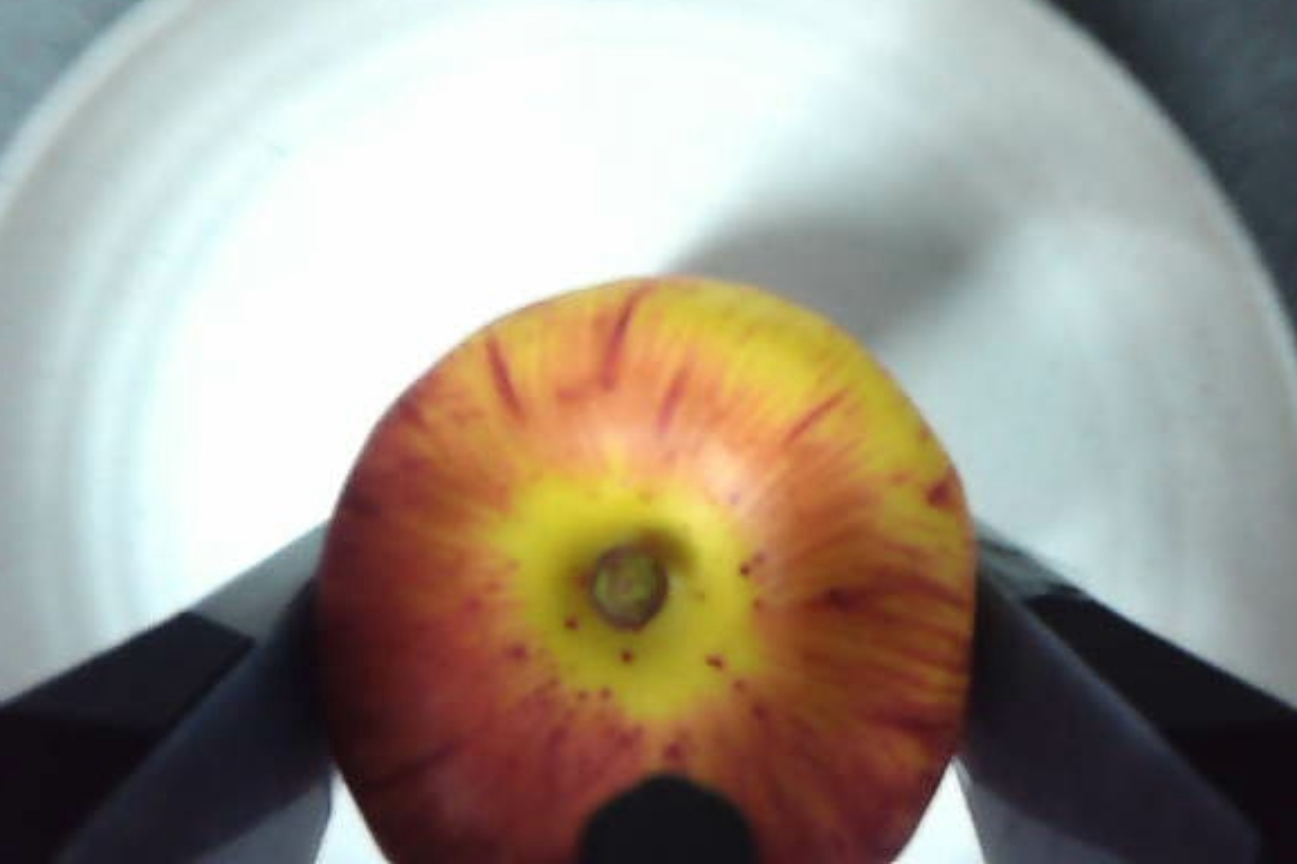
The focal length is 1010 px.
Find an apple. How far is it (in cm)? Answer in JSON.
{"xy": [649, 537], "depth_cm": 9.2}
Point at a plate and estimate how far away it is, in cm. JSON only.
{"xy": [470, 88], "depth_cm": 15.7}
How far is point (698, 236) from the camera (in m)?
0.16
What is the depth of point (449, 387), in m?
0.10
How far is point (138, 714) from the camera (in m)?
0.08
